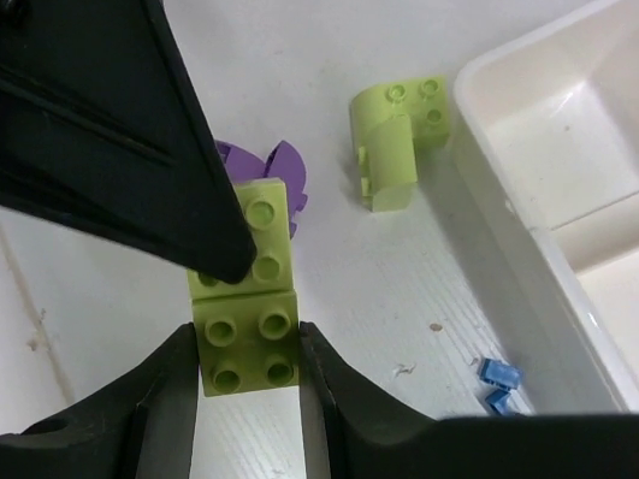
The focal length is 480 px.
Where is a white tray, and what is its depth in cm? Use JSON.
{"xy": [551, 137], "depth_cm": 24.0}
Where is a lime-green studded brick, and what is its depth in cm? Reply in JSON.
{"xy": [397, 118], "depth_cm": 21.3}
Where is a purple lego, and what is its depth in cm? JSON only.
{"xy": [284, 164], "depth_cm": 23.4}
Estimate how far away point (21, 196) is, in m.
0.104
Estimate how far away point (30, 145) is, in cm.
10.8
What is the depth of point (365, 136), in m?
0.233
